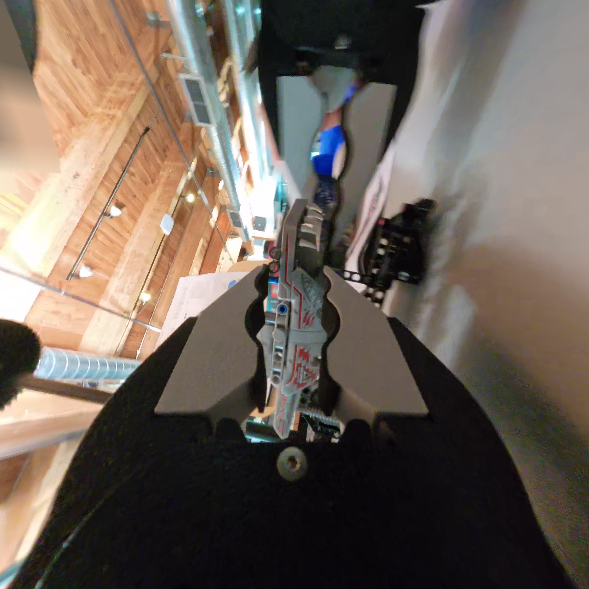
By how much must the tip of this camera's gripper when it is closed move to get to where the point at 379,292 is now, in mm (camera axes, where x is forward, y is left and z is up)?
(17, -59, -13)

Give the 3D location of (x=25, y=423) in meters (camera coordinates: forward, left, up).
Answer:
(2.028, 2.211, -1.061)

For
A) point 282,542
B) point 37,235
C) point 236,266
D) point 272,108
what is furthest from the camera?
point 37,235

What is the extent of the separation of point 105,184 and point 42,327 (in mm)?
1812

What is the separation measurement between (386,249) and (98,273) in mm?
3981

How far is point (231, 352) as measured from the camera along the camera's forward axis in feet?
0.26

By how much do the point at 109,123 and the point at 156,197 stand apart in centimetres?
124.8

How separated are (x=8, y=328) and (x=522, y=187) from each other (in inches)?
57.10

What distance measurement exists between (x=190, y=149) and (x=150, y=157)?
740 millimetres

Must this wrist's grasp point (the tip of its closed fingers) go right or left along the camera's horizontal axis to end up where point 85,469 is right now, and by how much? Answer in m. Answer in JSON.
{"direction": "left", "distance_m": 0.044}

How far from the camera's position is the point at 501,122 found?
109 mm

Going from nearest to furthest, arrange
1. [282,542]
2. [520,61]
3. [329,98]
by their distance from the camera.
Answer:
[282,542] → [520,61] → [329,98]

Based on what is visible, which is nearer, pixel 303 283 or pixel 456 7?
pixel 303 283

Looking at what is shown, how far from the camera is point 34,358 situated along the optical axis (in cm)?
102.9

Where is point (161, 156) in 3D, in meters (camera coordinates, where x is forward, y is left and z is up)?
(4.045, 2.172, 2.262)

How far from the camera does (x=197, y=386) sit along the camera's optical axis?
69 millimetres

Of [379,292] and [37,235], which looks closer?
[379,292]

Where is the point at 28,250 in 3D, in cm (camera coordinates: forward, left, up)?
(213.7, 230.4, 38.1)

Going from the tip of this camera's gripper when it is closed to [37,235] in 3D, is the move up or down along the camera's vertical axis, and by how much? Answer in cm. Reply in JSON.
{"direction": "up", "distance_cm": 51.2}

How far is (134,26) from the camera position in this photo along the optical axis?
308.9 cm

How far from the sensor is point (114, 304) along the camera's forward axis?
10.706 ft

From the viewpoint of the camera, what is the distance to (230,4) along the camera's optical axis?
156.50 inches

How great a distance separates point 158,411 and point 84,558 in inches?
1.07

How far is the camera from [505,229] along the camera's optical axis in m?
0.10

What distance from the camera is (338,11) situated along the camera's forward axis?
0.399 feet

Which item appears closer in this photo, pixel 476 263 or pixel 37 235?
pixel 476 263

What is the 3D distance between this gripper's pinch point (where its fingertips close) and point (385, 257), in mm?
59
